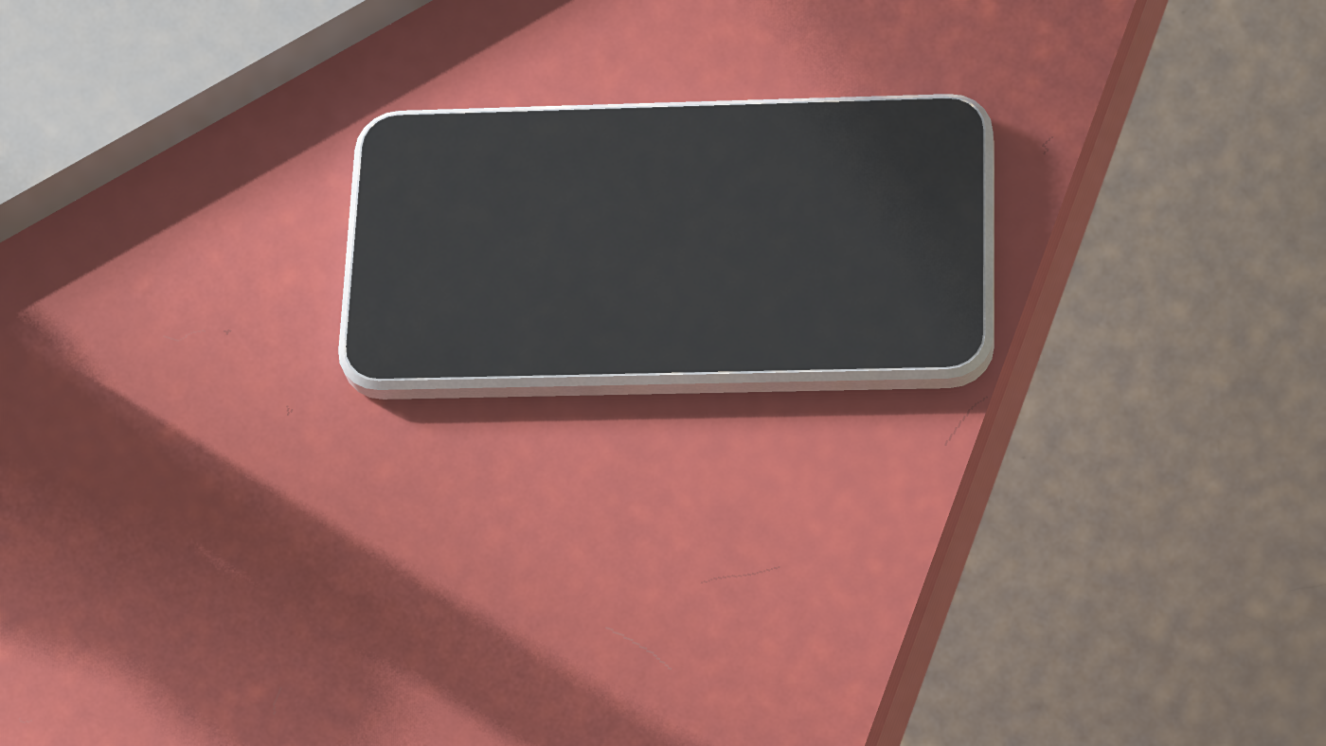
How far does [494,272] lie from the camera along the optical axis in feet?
2.590

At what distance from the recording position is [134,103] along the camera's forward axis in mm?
813

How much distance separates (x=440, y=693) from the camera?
75.9 cm

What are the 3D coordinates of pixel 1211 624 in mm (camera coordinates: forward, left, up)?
(1607, -245, -112)

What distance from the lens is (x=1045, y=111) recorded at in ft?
2.617

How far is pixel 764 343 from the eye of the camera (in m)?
0.774

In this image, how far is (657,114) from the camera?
80.1cm

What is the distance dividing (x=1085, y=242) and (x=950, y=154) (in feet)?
3.006

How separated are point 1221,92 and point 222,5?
0.969 meters

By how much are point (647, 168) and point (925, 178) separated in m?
0.062

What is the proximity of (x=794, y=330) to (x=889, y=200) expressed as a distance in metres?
0.037

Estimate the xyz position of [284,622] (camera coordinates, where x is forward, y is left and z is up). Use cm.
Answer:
(77.0, 8.1, -5.3)

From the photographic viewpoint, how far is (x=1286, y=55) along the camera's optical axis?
172.0 centimetres

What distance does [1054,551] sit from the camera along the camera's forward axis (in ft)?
5.350

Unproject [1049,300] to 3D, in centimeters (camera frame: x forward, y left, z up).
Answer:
(79.6, -8.5, 1.6)

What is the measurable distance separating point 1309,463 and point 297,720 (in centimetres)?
94.8

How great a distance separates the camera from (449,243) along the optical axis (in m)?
0.794
